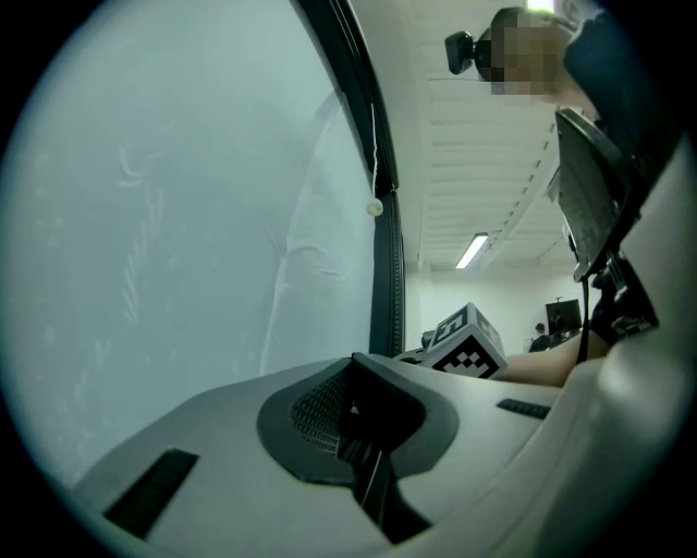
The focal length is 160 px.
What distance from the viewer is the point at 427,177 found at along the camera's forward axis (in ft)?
4.941

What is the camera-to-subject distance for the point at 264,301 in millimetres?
120

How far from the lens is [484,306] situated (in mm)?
2717

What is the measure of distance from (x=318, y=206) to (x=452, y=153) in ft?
6.155

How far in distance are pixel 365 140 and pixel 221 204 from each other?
57.2 cm

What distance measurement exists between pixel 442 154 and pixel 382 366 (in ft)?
6.472

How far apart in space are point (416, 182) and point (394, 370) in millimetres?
1992

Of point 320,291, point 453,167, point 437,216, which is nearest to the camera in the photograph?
point 320,291

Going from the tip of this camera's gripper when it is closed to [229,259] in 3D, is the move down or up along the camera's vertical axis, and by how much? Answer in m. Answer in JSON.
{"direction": "up", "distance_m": 0.066}

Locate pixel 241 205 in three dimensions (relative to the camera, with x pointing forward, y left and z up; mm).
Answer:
(99, 77, 52)

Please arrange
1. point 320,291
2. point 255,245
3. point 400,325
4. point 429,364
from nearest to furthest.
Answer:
point 255,245 < point 429,364 < point 320,291 < point 400,325

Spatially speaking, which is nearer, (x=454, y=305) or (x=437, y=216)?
(x=437, y=216)

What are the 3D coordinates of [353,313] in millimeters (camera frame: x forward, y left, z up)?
(323, -7, -69)

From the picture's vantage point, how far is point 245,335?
10.1cm

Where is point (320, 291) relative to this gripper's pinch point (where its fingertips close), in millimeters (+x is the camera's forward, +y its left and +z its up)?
(96, 45, 37)

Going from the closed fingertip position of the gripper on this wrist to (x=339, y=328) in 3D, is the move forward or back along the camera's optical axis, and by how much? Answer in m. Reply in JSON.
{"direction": "forward", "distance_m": 0.145}

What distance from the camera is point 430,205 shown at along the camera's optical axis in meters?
1.897

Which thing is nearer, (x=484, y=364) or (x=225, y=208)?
(x=225, y=208)

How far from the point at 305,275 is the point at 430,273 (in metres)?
3.431

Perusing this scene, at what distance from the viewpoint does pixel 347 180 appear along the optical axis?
31.9 cm

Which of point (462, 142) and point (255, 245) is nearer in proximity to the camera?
point (255, 245)

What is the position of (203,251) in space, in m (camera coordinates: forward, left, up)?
(0.076, 0.084, 0.016)

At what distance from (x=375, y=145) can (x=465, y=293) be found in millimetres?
3388

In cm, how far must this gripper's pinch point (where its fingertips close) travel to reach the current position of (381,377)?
3.4

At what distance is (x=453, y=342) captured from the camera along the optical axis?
0.136 m

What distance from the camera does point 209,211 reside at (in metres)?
0.077

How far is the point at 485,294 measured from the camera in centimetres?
278.5
